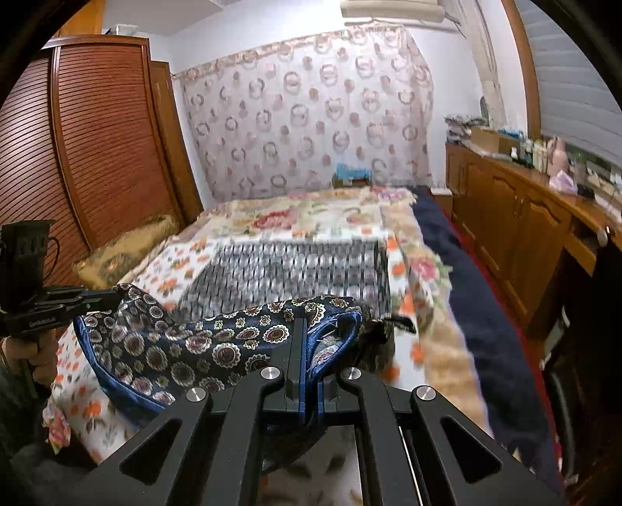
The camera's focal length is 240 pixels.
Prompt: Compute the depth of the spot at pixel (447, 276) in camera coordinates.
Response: ~0.681 metres

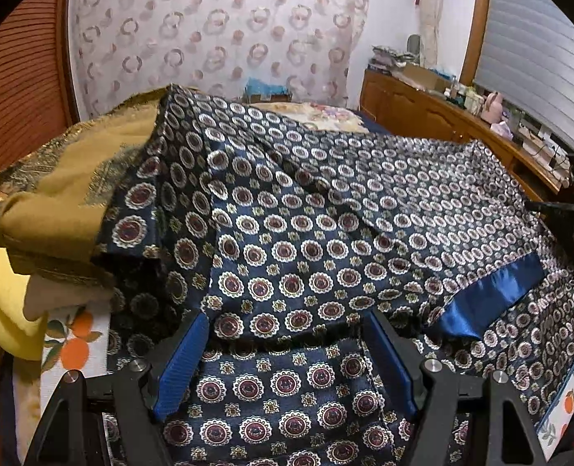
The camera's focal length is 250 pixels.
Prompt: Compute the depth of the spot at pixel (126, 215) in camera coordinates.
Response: ~0.097 metres

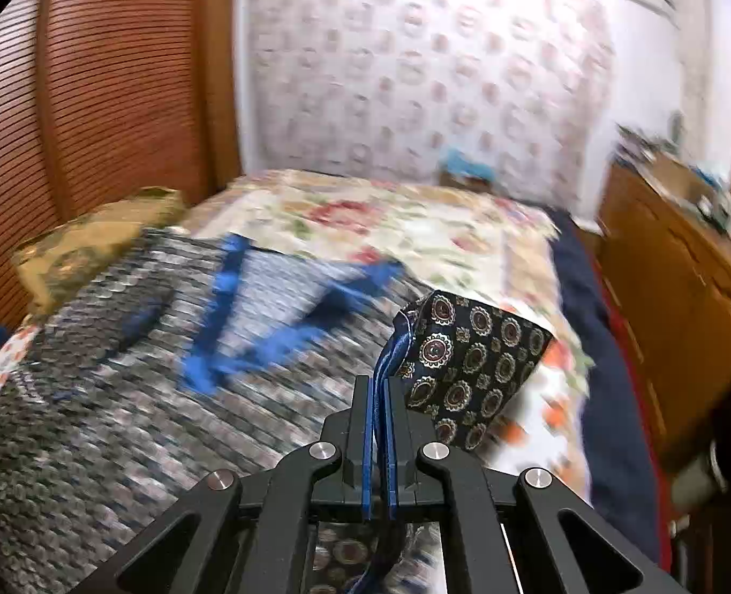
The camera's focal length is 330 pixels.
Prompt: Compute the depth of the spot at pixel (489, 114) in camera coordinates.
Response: ~1.634 metres

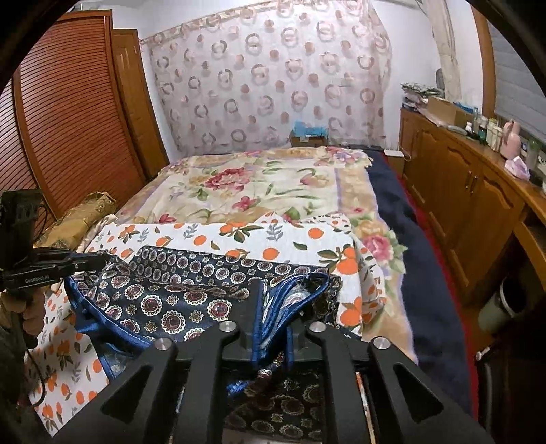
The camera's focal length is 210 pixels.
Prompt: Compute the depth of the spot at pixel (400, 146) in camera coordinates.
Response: ~1.625 metres

